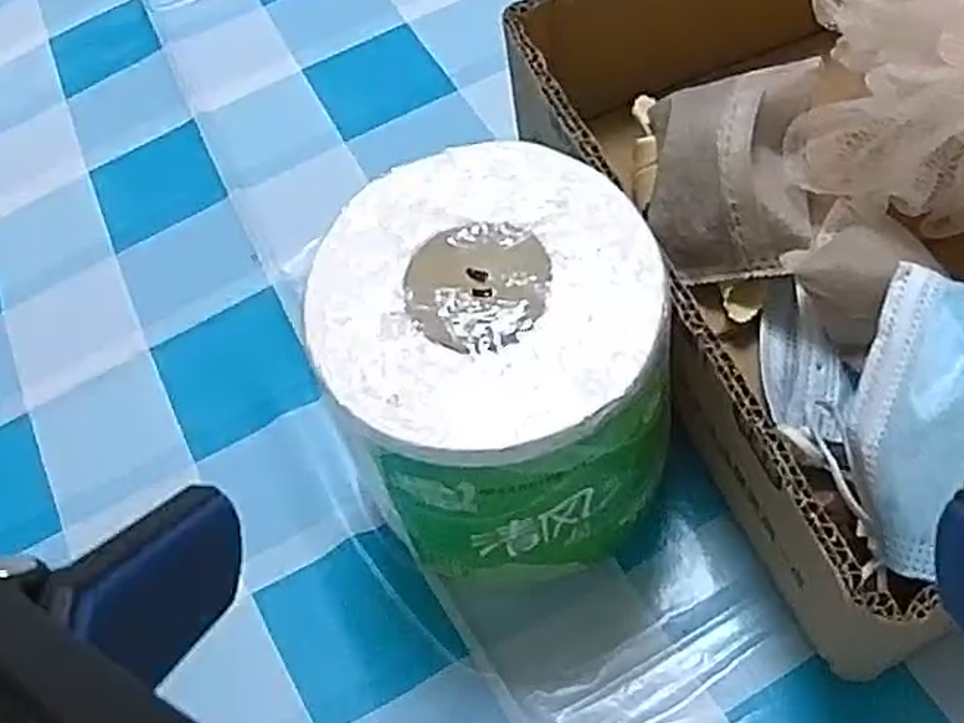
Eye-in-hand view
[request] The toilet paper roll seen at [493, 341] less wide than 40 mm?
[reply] No
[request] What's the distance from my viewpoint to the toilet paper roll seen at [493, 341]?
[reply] 0.278 m
